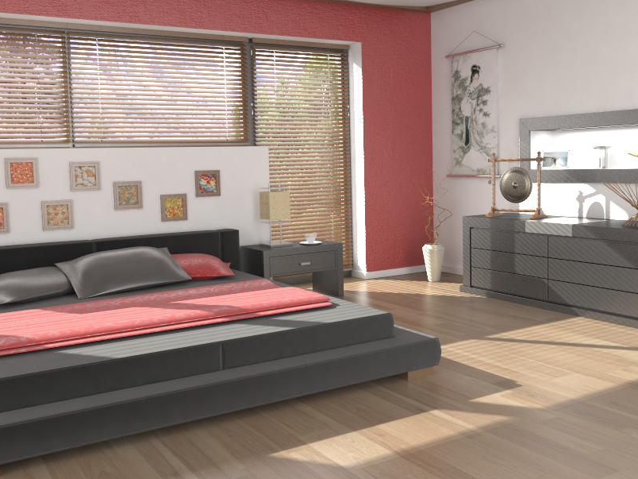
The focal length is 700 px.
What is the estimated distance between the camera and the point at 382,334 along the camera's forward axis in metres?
3.48

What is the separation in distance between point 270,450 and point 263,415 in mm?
367

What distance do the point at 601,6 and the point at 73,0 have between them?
373 cm

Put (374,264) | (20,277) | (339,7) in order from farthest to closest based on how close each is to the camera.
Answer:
(374,264) → (339,7) → (20,277)

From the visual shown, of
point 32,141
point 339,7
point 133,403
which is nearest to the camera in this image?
point 133,403

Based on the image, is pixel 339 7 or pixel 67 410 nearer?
pixel 67 410

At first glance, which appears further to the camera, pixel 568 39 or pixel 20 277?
pixel 568 39

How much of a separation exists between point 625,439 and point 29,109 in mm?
4313

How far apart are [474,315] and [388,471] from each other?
249 cm

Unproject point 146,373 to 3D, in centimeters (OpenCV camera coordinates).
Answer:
(-70, 54, 287)

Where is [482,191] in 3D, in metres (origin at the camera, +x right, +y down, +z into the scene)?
(1.43, -0.42, 6.14)

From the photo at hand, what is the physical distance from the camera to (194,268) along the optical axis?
15.2ft

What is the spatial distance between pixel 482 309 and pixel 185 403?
9.01 feet

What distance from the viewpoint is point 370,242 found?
250 inches

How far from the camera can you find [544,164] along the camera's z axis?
561 cm

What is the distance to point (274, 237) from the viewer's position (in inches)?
238

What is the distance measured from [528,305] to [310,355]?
2.37 m

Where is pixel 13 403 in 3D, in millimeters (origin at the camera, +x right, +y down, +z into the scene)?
(-1120, 599, 2614)

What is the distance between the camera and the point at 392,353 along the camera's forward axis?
3.33 metres

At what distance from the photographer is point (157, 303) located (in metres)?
3.77

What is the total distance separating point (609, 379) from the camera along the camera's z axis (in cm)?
336

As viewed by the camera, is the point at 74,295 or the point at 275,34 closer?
the point at 74,295

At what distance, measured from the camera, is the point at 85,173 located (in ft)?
16.1
